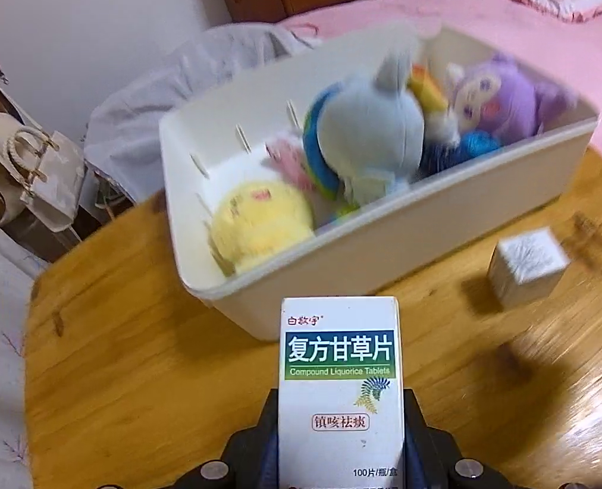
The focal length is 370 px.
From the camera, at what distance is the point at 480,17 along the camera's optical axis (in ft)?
2.69

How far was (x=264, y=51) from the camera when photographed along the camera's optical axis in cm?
72.2

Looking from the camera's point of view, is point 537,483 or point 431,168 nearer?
point 537,483

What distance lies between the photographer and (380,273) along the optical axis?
23.0cm

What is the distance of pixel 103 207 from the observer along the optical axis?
2.391ft

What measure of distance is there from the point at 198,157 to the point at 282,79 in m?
0.12

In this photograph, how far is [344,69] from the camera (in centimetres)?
36.6

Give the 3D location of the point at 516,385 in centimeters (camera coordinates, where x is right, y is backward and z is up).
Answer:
(13.2, -18.4, -8.3)

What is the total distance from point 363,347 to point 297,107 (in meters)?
0.34

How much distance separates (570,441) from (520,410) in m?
0.04

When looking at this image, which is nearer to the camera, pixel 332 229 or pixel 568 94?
pixel 332 229

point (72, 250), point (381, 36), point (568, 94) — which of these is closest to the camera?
point (568, 94)

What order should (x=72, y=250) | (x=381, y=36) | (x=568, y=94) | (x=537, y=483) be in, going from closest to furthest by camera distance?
(x=537, y=483)
(x=568, y=94)
(x=381, y=36)
(x=72, y=250)

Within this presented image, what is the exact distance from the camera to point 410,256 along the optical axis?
22.9 centimetres

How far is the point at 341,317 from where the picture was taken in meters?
0.10

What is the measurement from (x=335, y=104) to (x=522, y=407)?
22.4 cm

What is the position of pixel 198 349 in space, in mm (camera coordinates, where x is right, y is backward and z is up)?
(-79, -263, -77)

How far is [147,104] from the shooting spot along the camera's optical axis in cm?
73.1

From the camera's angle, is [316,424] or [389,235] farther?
[389,235]

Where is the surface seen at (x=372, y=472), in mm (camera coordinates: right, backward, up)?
(18, -80, -59)

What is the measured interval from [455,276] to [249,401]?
0.17 meters

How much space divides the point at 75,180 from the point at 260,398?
0.73 m

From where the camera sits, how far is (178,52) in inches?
31.03
